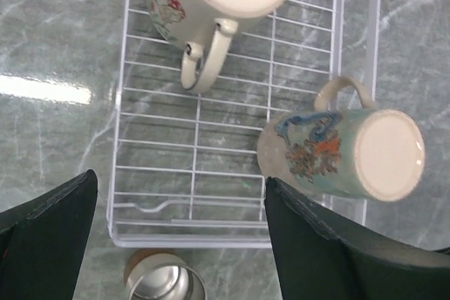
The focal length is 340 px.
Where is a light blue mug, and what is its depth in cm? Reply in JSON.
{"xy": [351, 153], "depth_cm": 26.1}
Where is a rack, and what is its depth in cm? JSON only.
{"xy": [188, 183], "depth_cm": 41.1}
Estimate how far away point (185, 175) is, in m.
0.410
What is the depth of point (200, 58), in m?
0.356
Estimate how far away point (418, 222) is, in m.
0.525
